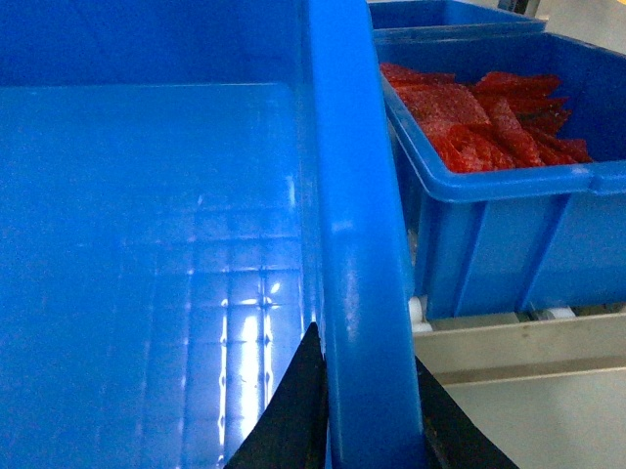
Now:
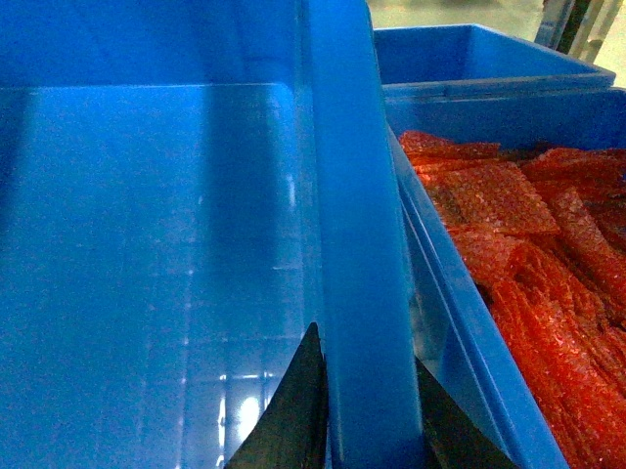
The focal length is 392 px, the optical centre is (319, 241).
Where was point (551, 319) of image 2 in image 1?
[470, 161]
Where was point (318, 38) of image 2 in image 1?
moved
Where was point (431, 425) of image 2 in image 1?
on the gripper
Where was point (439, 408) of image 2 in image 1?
on the gripper
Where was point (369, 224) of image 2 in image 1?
moved
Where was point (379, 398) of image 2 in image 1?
on the gripper
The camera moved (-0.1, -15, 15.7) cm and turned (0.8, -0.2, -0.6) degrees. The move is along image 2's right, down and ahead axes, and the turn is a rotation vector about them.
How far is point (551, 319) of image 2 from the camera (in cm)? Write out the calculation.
Same point in image 1: (470, 161)
Lens distortion: small
Without the rotation = (470, 161) rotated by (-0.8, 0.2, 0.6) degrees = (472, 168)
Disparity in y = 168 − 319 = -151 px
Pixels from centre = 168 − 241 = -73 px
Depth = (focal length × move down − pixels from centre × move ahead) ÷ disparity = (392 × (-15) − (-73) × 15.7) ÷ (-151) = (-5880 − (-1146.1)) ÷ (-151) = -4733.9 ÷ (-151) = 31.4 cm
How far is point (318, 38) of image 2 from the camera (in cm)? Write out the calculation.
Same point in image 1: it moved, so can't triangulate
Estimated depth ≈ 9.4 cm
